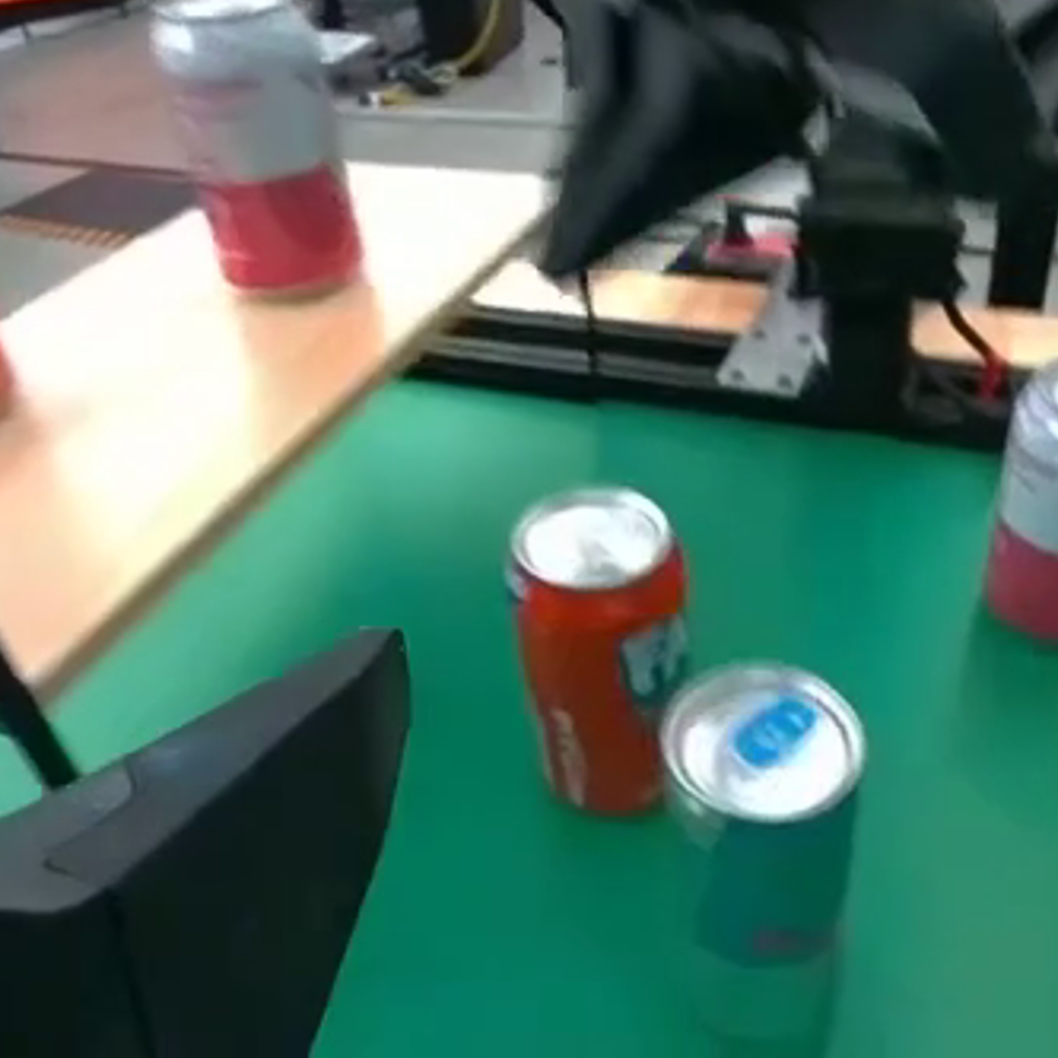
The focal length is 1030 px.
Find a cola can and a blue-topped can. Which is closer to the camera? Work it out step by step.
Cola can: pixel (233, 30), depth: about 41.6 cm
Blue-topped can: pixel (760, 735), depth: about 27.5 cm
Comparison: 27.5 < 41.6
Closer: blue-topped can
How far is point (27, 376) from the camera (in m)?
0.423
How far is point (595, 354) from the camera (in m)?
0.694
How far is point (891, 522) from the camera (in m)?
0.555
